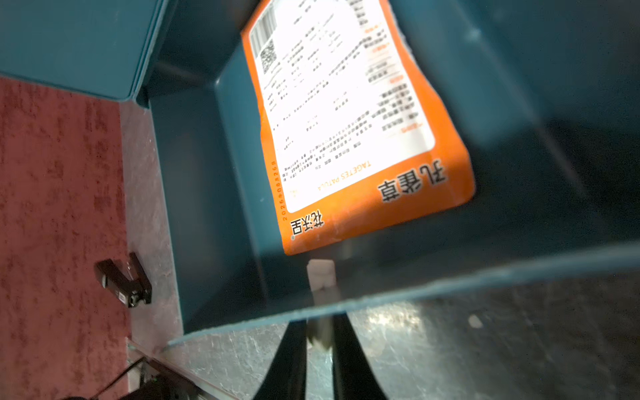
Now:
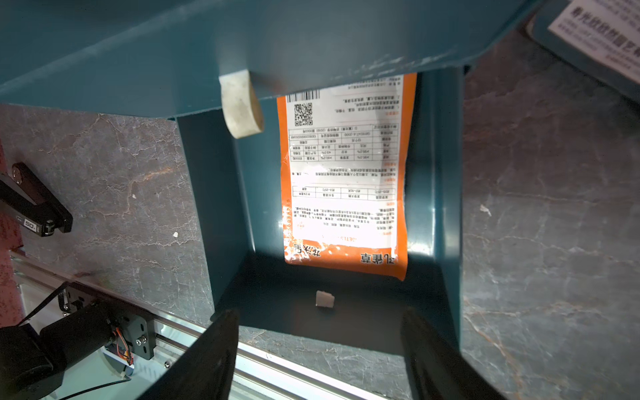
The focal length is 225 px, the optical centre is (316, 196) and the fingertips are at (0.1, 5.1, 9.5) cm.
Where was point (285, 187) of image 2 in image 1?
[268, 150]
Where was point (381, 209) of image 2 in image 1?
[384, 94]
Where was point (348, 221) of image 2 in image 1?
[344, 144]
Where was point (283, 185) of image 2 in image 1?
[265, 150]
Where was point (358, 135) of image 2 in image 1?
[323, 28]
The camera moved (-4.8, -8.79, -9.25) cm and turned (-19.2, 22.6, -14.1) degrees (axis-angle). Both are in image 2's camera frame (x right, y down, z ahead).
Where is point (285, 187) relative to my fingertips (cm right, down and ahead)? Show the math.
Match in image 1: (268, 150)
Lens distortion: small
With the camera's turn undone = (268, 150) rotated by (19.2, -22.6, 14.1) degrees = (173, 14)
Disparity in y = 14 - 187 = -173 px
Pixels from centre = 14 - 196 = -182 px
Depth = (focal length × move down - pixels from centre × move ahead) / disparity = (225 × (-8.79) - (-182) × (-9.25)) / (-173) = (-1977.75 - 1683.5) / (-173) = -3661.25 / (-173) = 21.2 cm
Right of the camera = (x - centre x) × depth / focal length = (285 - 316) × 21.2 / 225 = -2.9 cm
Down from the camera = (y - centre y) × depth / focal length = (187 - 196) × 21.2 / 225 = -0.8 cm
From the fingertips = (right, down, depth) - fingertips = (-2.9, -0.8, 21.2) - (0.1, 5.1, 9.5) = (-3.0, -5.9, 11.7) cm
Between the fingers? no
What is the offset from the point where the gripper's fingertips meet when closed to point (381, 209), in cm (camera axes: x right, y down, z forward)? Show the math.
Match in image 1: (384, 94)
Lens distortion: small
With the camera's turn undone = (384, 94) rotated by (19.2, -22.6, 14.1) degrees = (335, 8)
Disparity in y = 8 - 209 = -201 px
Pixels from centre = 8 - 196 = -188 px
Depth = (focal length × move down - pixels from centre × move ahead) / disparity = (225 × (-8.79) - (-188) × (-9.25)) / (-201) = (-1977.75 - 1739) / (-201) = -3716.75 / (-201) = 18.5 cm
Right of the camera = (x - centre x) × depth / focal length = (381 - 316) × 18.5 / 225 = 5.3 cm
Down from the camera = (y - centre y) × depth / focal length = (209 - 196) × 18.5 / 225 = 1.1 cm
From the fingertips = (right, down, depth) - fingertips = (5.3, 1.1, 18.5) - (0.1, 5.1, 9.5) = (5.2, -4.0, 9.0) cm
Between the fingers? no
